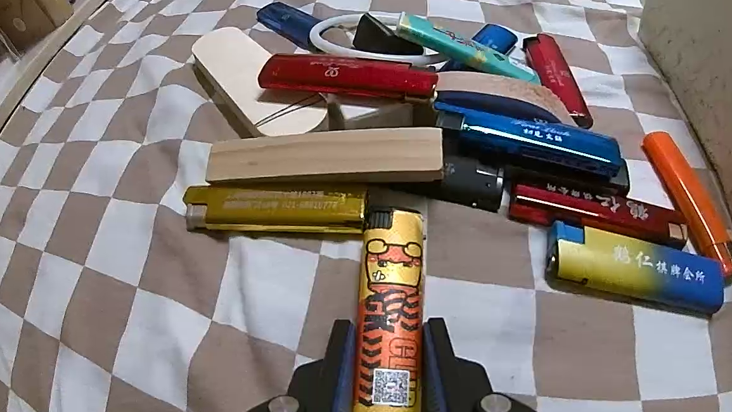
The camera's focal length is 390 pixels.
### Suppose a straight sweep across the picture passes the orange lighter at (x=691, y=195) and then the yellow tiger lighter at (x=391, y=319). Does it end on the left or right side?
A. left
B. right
A

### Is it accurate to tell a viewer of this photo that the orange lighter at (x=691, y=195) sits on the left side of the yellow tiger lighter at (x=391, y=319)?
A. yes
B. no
B

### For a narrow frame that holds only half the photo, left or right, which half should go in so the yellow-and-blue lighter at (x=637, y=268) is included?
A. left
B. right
B

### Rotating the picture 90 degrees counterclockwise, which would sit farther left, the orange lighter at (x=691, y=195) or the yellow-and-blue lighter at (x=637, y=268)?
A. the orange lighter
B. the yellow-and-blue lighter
A

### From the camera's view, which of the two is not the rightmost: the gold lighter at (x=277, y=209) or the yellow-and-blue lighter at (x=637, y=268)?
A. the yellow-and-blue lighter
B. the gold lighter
B

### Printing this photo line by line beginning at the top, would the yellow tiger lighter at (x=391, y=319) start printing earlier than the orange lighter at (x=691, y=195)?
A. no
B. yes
A

